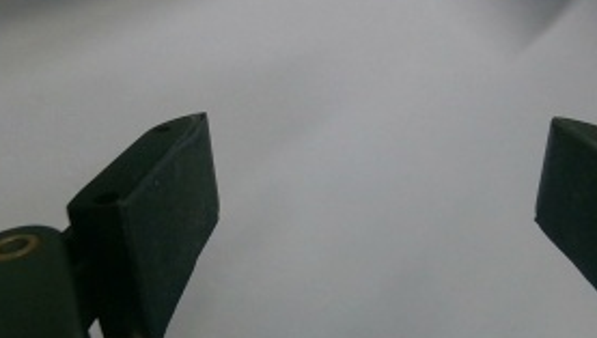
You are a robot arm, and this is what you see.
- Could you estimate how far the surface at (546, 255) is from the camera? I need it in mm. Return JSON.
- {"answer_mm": 209}
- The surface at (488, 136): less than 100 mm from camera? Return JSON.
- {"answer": false}
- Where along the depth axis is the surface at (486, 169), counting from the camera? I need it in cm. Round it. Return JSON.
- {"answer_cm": 21}
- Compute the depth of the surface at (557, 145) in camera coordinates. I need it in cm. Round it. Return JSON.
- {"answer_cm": 10}
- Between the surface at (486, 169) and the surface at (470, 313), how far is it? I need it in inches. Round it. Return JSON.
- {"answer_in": 3}
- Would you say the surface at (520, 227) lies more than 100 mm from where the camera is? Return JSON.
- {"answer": true}
